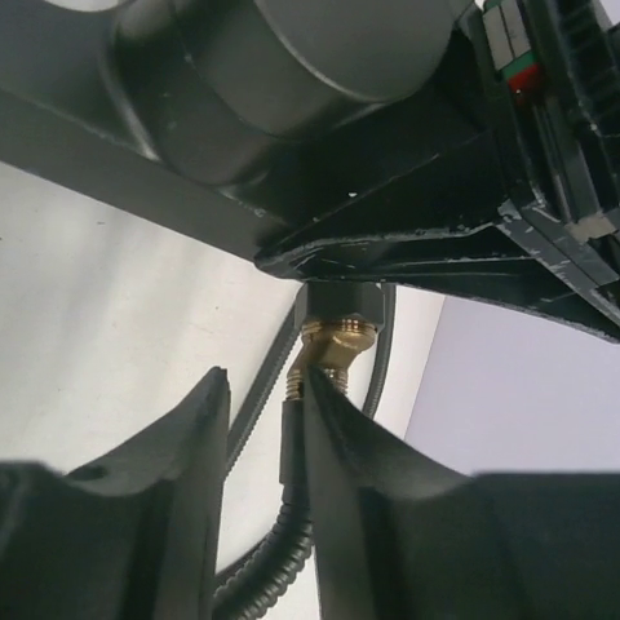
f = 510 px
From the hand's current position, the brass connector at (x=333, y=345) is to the right.
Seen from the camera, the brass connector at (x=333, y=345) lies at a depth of 16 centimetres.
